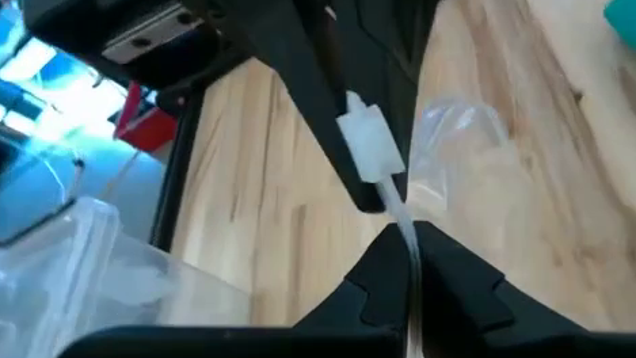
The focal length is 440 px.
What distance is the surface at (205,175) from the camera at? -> 56.0 cm
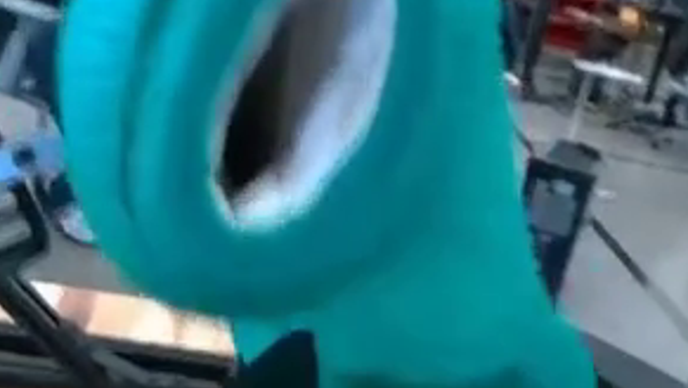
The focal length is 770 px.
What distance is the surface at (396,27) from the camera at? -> 7.2 cm
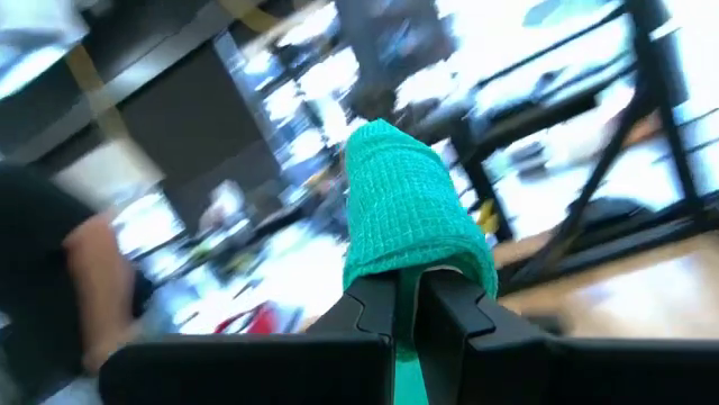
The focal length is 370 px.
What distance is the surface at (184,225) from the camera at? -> 355.5 cm
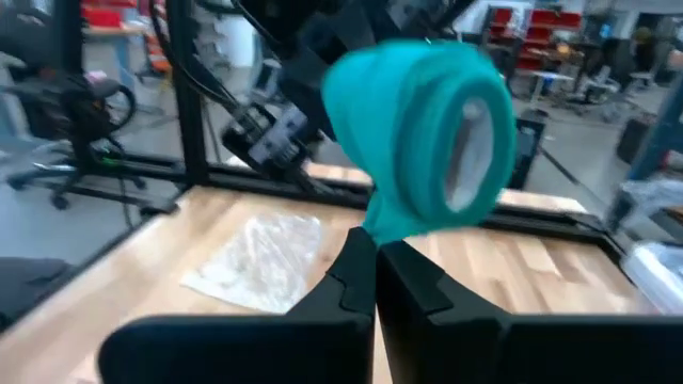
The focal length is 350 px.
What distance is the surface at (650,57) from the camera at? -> 430.9 cm
